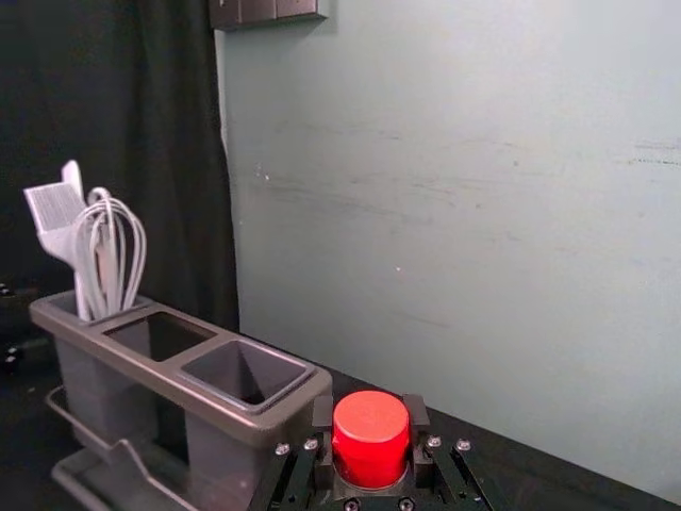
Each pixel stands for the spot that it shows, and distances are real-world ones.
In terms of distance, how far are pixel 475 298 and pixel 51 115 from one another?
77.6 cm

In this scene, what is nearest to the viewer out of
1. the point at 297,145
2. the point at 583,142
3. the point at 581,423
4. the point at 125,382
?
the point at 125,382

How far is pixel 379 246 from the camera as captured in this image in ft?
2.61

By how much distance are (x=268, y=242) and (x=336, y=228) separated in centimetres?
19.7

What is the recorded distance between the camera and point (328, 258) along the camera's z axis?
871 millimetres

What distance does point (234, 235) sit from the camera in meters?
1.02

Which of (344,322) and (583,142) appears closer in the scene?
(583,142)

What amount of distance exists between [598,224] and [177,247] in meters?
0.78

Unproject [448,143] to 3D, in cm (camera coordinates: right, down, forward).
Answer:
(17.4, -18.2, 67.1)

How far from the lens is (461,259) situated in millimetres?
711

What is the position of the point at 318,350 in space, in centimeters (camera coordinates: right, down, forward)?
(-4.8, 21.6, 96.0)

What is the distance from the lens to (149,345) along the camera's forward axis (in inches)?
10.52

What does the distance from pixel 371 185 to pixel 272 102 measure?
275 mm

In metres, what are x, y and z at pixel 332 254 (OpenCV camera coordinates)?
(-0.015, -0.003, 0.862)

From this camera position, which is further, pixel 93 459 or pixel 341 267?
pixel 341 267

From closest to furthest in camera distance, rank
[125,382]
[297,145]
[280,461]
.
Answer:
[280,461], [125,382], [297,145]

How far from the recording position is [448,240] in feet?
2.34

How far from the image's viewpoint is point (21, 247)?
0.70 meters

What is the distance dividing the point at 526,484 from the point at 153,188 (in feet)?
2.61

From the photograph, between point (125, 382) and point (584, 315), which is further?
point (584, 315)

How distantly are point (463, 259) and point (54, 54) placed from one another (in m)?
0.75

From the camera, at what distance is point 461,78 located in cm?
63.4

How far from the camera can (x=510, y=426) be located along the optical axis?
0.74 meters
